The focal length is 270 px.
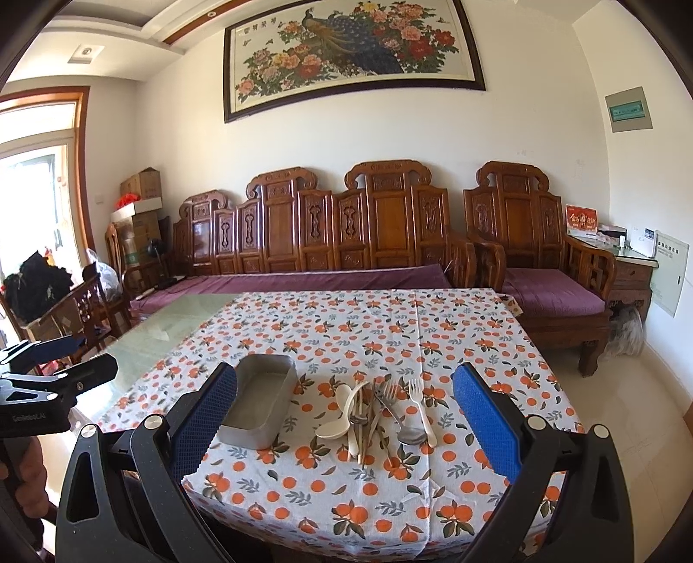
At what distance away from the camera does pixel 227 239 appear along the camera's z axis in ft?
5.88

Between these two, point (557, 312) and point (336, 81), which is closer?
point (557, 312)

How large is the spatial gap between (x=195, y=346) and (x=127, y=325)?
1.50m

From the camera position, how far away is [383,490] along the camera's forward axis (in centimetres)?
29.0

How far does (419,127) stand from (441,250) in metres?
0.77

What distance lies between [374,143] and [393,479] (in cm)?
164.9

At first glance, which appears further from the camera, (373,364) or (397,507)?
(373,364)

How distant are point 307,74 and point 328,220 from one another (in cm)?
105.2

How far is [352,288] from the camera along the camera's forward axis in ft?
4.30

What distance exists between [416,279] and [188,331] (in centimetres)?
106.1

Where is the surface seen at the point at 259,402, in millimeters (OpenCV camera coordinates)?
(-168, 216, 474)

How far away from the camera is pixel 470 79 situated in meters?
1.13

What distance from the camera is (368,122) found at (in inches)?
55.49

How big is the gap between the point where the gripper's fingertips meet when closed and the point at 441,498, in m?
0.30

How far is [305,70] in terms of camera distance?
1309 millimetres

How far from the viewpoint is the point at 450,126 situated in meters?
1.31

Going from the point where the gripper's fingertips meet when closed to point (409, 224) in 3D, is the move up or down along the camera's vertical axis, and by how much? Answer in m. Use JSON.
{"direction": "up", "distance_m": 0.435}

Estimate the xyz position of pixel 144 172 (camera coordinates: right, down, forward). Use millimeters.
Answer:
(-1734, -1033, 1638)

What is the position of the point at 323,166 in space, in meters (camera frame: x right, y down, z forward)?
(-0.137, -0.803, 1.568)

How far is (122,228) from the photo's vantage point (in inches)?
61.60

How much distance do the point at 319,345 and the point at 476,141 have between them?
4.966ft

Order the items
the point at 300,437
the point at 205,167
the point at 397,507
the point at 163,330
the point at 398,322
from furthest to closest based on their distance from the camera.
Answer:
the point at 205,167
the point at 163,330
the point at 398,322
the point at 300,437
the point at 397,507

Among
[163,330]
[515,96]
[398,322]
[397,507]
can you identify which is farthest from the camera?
[515,96]

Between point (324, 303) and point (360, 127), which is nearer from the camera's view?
point (324, 303)

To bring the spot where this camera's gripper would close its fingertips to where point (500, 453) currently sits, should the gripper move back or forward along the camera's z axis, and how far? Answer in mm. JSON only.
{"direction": "back", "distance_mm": 63}

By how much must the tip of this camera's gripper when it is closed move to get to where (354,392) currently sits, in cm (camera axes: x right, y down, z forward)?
(1.6, 14.4, 33.0)

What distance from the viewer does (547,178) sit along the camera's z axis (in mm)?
1218
